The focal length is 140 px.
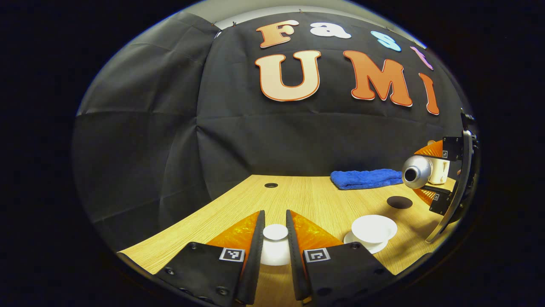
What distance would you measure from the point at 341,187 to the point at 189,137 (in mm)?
716

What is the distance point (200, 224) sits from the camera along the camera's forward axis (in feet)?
0.804

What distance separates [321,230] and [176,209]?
0.619 metres

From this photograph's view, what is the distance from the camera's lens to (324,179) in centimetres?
61.7

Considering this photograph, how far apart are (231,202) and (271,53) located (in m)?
0.790

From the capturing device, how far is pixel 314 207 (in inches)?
14.20

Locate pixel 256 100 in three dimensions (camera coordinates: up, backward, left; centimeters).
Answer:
(30.3, -60.0, 7.3)

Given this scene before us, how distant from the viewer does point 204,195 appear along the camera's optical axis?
664mm

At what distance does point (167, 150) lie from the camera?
445 mm

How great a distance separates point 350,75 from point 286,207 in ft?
2.194

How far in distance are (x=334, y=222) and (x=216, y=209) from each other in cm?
31.1

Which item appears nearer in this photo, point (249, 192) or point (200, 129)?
point (249, 192)

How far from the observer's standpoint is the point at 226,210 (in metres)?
0.332

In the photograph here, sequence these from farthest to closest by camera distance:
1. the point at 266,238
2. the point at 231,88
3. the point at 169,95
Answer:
the point at 231,88
the point at 169,95
the point at 266,238

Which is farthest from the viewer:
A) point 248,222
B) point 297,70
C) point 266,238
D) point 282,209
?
point 297,70

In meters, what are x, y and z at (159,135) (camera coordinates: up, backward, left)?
(0.092, -0.399, 0.445)

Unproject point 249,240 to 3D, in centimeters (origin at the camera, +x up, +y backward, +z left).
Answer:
(-7.3, -8.5, 1.7)

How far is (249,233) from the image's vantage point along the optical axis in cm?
9.6

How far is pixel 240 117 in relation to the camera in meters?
0.630

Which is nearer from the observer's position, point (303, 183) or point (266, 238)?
point (266, 238)

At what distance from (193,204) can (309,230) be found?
0.662 m

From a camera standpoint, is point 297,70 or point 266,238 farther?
point 297,70

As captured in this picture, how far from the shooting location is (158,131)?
389 mm
